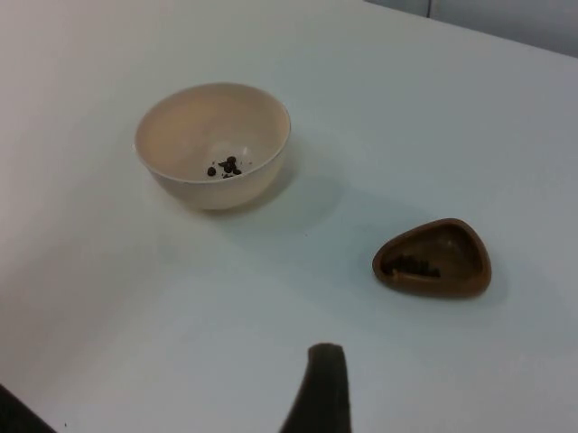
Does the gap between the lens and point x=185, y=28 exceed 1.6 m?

no

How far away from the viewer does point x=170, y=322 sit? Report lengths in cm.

The depth of point x=170, y=322 is 45.8 cm.

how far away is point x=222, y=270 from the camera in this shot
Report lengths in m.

Point x=222, y=270 lies at roughly 0.490 m from the camera.

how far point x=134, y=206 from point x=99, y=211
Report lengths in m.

The vector from point x=134, y=206 to point x=99, y=211 has a length of 0.034 m.

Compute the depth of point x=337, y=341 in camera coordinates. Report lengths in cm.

From where the picture was taken, point x=337, y=341 is about 43.6 cm away.

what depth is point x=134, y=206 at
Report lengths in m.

Point x=134, y=206 appears at a camera distance of 0.551 m.

